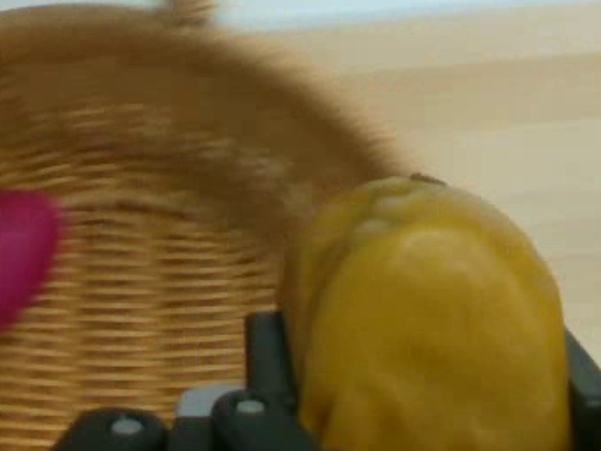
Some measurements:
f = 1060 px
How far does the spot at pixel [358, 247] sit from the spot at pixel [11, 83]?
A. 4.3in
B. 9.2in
B.
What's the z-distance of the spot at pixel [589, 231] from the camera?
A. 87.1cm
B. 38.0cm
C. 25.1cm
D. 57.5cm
B.
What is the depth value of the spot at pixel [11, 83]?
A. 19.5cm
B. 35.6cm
B.
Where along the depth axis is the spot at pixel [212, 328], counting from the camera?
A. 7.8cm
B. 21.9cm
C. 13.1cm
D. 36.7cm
D.
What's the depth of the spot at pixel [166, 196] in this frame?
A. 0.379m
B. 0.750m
A.
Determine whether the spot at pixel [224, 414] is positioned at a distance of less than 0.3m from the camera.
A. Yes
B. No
A.
